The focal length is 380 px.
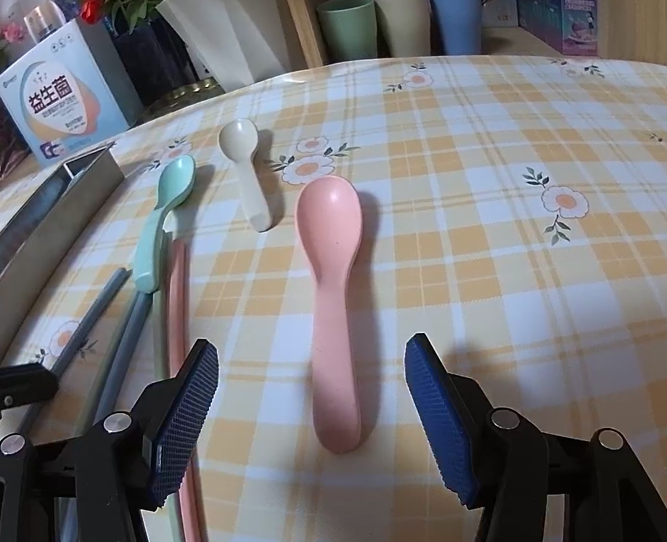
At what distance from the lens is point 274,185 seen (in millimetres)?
268

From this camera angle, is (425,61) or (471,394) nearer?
(471,394)

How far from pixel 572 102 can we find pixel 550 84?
0.043 m

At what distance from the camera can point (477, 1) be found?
14.56 inches

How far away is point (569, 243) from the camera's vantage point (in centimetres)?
17.1

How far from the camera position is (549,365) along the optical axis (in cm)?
13.3

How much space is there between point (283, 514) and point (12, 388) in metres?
0.154

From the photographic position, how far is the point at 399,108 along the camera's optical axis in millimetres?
313

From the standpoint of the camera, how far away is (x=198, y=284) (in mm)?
212

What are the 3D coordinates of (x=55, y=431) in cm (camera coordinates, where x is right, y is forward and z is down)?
(-15.1, 15.5, 9.2)

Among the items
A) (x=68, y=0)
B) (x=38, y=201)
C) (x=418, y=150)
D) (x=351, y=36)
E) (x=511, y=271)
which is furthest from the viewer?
(x=68, y=0)

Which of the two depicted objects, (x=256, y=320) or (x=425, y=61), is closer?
(x=256, y=320)

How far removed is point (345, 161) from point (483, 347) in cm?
17.3

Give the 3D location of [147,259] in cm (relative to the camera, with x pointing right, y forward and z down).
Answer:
(-10.9, 20.6, -0.6)

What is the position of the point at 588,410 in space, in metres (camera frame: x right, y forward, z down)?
(0.099, 0.115, 0.054)

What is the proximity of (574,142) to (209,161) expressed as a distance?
0.307 m

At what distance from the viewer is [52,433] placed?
0.155 metres

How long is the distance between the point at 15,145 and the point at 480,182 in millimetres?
1174

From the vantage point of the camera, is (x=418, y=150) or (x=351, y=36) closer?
(x=418, y=150)

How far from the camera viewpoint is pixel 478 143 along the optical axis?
0.251m

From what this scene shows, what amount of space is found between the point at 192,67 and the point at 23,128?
38.4 cm

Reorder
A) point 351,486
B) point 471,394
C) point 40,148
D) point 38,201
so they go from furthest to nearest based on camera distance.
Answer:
point 40,148, point 38,201, point 351,486, point 471,394

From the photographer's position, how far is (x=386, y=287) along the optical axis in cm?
18.2
